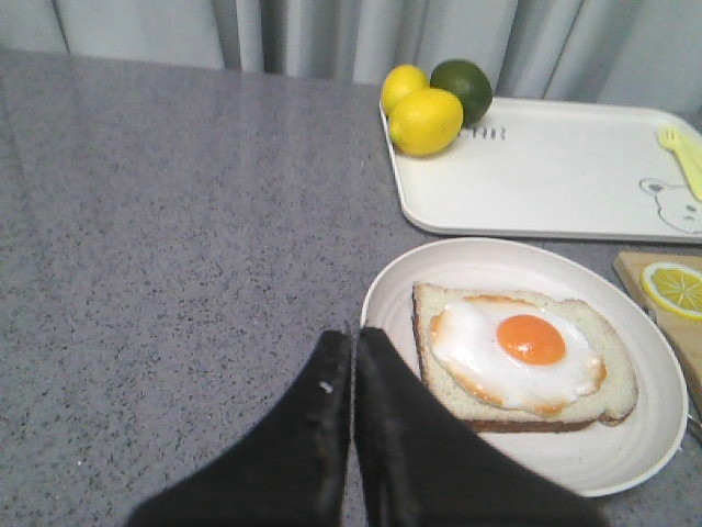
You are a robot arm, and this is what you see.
<question>Is the claim 'the thick pale bread at 608,406 is not on the left side of the photo' correct?</question>
<answer>Yes</answer>
<question>With col = int(2 * x / width), which index would the thick pale bread at 608,406 get, column 1 or column 0?</question>
<answer>Column 1</answer>
